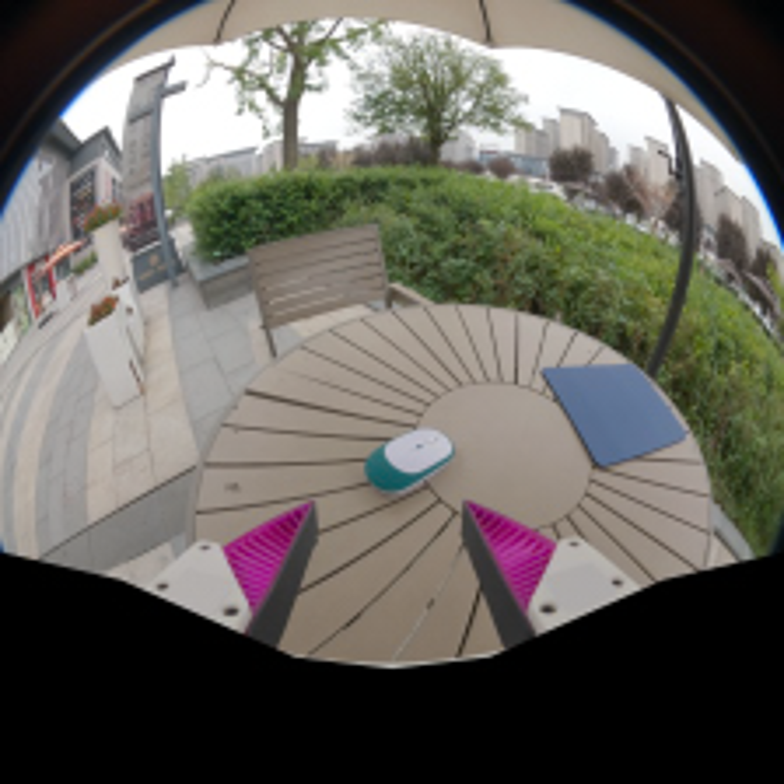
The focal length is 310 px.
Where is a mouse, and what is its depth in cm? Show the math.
Pixel: (404, 463)
Edges: (392, 440), (423, 478)
Apparent size = √((423 - 392)² + (478 - 440)²) = 49 px
True size ≈ 5.3 cm
Depth = focal length × true size / apparent size = 310 × 5.3 / 49 = 33.5 cm
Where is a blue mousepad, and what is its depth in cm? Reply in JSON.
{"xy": [617, 411], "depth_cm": 38.3}
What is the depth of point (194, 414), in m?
1.429
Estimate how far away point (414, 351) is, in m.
0.512
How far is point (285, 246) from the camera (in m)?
0.869
